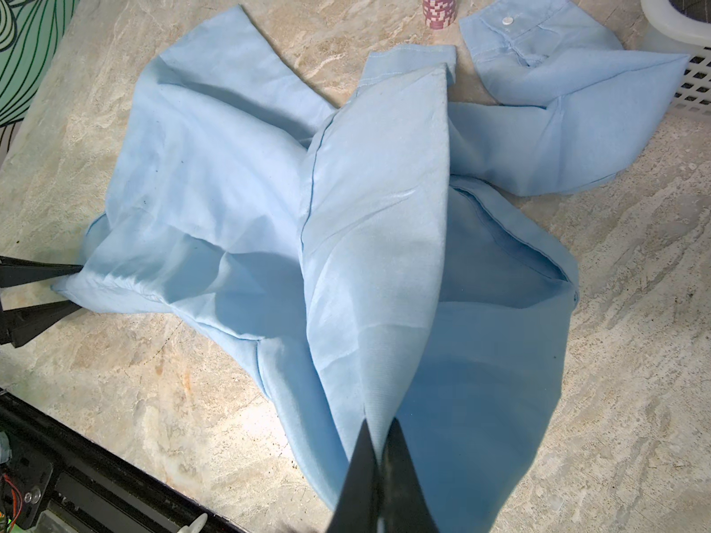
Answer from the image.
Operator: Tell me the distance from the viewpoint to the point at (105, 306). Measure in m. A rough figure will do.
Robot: Its depth is about 0.39 meters.
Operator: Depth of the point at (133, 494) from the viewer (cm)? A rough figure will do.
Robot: 35 centimeters, roughly.
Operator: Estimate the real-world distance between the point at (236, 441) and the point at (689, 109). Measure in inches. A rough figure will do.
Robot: 20 inches
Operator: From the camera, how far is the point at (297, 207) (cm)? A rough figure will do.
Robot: The point at (297, 207) sits about 32 centimeters away.
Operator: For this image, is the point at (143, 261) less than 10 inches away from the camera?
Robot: No
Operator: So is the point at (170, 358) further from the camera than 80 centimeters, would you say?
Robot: No
